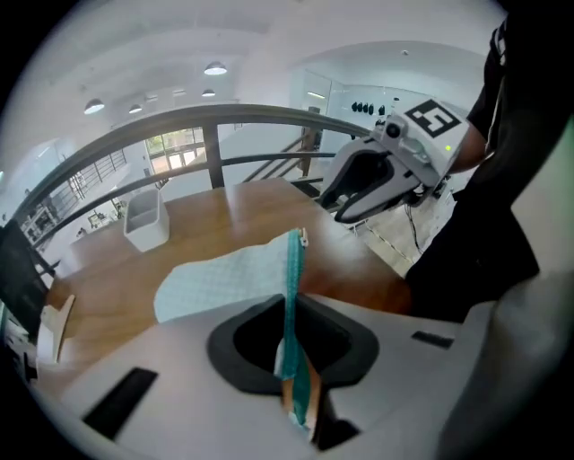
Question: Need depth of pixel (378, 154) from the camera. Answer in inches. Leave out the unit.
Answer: 5.2

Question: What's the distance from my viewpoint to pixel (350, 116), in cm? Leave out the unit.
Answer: 273.9

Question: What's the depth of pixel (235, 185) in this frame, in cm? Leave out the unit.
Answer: 47.0

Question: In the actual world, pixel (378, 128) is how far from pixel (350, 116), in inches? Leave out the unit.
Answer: 161.6

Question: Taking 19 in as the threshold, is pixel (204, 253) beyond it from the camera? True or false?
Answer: false

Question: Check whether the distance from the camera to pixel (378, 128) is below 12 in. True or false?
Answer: true

